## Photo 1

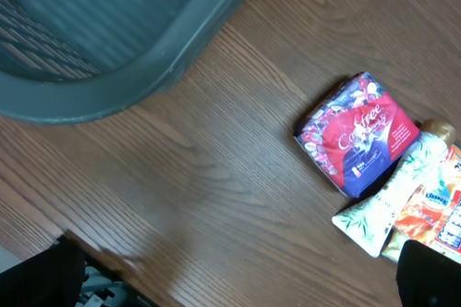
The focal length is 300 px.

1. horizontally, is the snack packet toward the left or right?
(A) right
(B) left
(A) right
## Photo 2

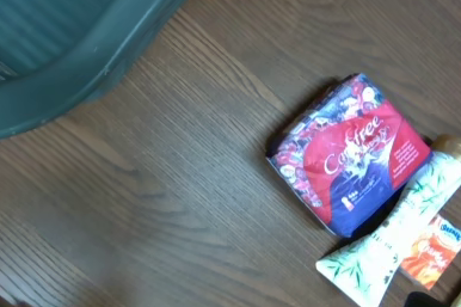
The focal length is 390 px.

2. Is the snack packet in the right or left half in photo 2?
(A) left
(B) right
(B) right
